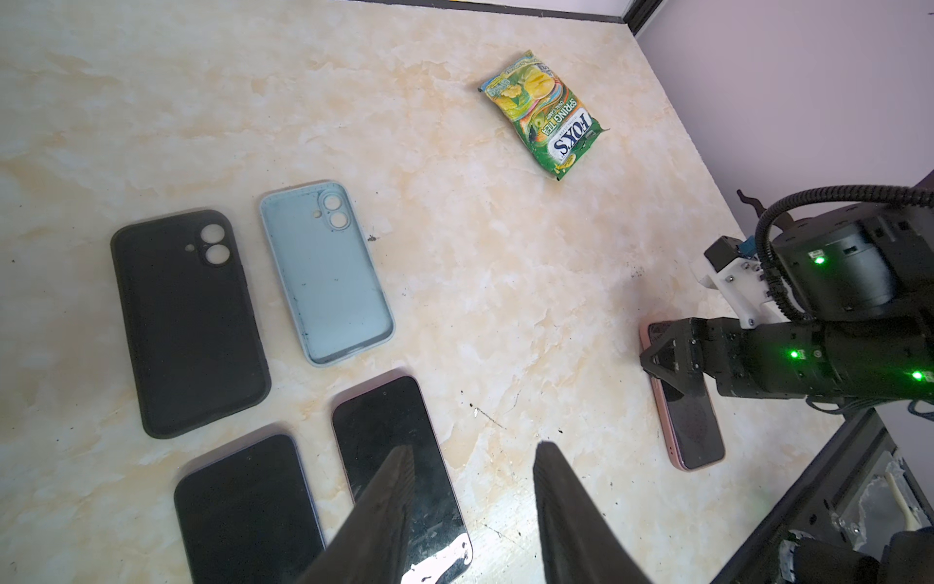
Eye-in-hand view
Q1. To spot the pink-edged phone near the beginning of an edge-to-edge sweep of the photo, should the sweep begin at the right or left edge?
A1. right

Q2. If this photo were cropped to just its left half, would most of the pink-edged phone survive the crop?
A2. no

